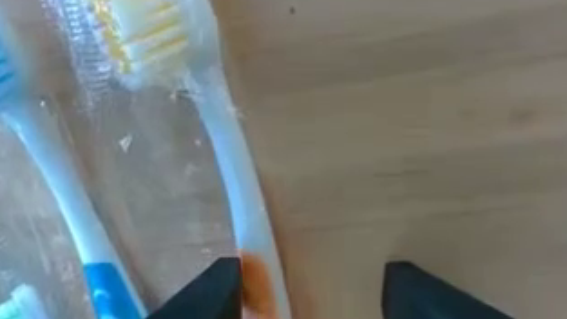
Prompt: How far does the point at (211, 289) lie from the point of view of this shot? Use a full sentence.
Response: In this image, the depth of the point at (211, 289) is roughly 87 mm.

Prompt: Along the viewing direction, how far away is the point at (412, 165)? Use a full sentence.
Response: The point at (412, 165) has a depth from the camera of 80 mm.

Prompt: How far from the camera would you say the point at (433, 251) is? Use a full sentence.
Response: From where the picture was taken, the point at (433, 251) is about 84 mm away.

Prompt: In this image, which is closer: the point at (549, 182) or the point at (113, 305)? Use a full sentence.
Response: Looking at the point at (549, 182) and the point at (113, 305), the camera sits closer to the point at (549, 182).

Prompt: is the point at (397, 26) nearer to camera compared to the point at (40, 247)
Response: yes

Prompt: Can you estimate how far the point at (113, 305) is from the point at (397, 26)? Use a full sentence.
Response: Measured point to point, the point at (397, 26) and the point at (113, 305) are 65 mm apart.

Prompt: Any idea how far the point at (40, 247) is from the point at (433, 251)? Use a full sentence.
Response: A string stretched from the point at (40, 247) to the point at (433, 251) would measure 71 mm.

